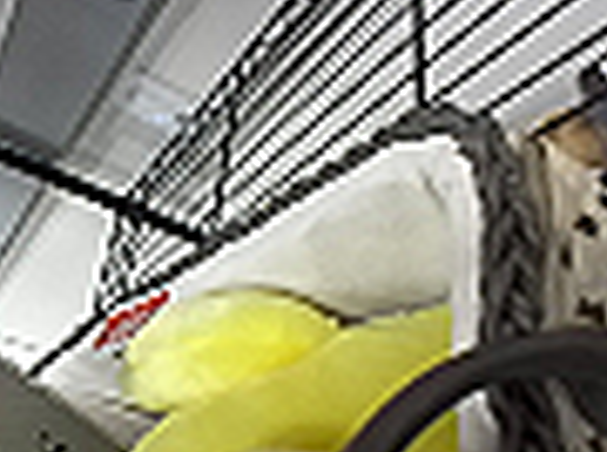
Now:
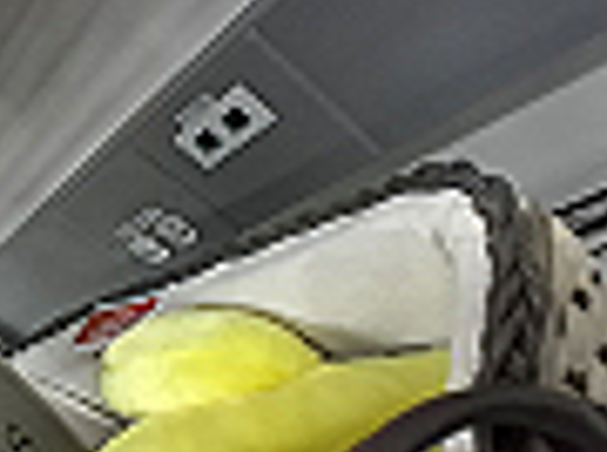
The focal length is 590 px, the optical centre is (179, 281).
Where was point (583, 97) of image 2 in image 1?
out of view
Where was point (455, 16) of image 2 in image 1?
out of view
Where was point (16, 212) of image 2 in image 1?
out of view
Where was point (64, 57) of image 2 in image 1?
out of view
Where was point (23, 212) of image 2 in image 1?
out of view
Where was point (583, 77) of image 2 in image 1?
out of view
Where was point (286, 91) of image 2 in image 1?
out of view
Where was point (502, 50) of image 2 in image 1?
out of view
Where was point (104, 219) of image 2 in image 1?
out of view
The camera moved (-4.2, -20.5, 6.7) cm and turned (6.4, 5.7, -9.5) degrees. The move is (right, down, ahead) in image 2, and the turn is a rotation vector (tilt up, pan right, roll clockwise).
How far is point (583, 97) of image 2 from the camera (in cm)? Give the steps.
In image 1: out of view, so can't triangulate
Estimated depth ≈ 35.4 cm
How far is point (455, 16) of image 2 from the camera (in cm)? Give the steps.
In image 1: out of view, so can't triangulate
Estimated depth ≈ 29.5 cm
